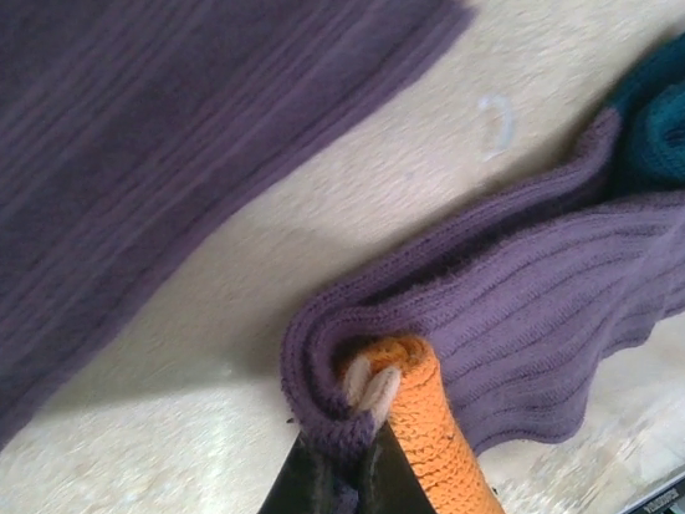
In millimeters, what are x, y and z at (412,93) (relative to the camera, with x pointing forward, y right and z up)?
(85, 12, 28)

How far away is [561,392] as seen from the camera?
13.9 cm

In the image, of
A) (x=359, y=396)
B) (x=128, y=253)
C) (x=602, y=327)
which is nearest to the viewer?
(x=128, y=253)

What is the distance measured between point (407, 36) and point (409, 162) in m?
0.04

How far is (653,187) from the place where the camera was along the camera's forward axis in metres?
0.11

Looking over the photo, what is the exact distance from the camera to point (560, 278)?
0.379 feet

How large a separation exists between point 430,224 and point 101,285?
6.6cm

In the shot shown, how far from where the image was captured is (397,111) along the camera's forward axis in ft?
0.28

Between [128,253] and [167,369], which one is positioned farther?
[167,369]

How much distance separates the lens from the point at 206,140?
0.06m

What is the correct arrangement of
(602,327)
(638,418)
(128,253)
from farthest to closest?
1. (638,418)
2. (602,327)
3. (128,253)

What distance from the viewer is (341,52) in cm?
5.8

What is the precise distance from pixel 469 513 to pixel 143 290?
0.297 feet

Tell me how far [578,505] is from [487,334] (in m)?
0.23

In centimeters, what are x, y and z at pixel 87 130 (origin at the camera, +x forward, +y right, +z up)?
(5.2, -2.7, 1.4)

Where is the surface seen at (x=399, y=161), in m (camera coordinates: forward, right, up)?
(0.091, 0.011, 0.018)

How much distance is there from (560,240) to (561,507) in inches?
8.55

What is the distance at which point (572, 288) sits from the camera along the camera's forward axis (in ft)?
0.39

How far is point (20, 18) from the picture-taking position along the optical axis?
0.149ft

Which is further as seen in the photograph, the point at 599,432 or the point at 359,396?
the point at 599,432

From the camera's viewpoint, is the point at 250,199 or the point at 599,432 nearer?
the point at 250,199

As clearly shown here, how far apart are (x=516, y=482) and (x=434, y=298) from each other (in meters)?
0.15

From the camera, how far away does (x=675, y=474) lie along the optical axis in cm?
37.4
